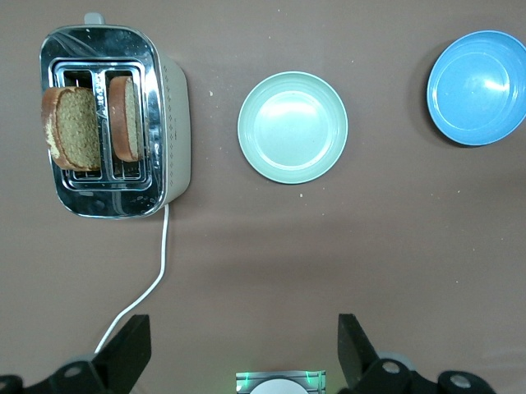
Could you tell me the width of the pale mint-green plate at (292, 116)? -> 19.7 cm
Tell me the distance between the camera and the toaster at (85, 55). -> 39.4 cm
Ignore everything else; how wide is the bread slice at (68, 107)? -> 6.5 cm
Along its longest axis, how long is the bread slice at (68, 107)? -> 10.0 cm
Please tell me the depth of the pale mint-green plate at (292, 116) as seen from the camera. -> 58.3 cm
